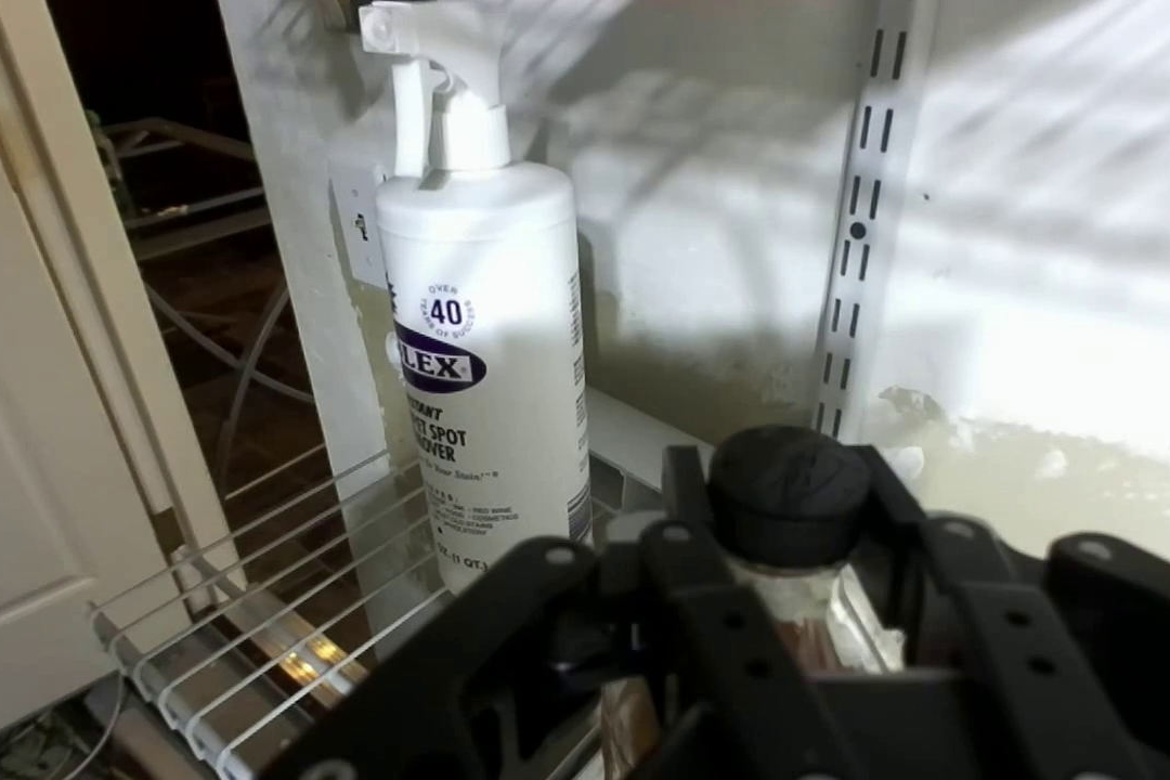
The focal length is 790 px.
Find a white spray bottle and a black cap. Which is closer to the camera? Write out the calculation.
White spray bottle: at (492, 380), depth ~ 31.7 cm
Black cap: at (790, 509), depth ~ 14.8 cm
Compare the depths: 14.8 < 31.7
Closer to the camera: black cap
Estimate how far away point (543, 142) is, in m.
0.49
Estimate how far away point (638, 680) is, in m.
0.14
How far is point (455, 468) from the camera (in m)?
0.34
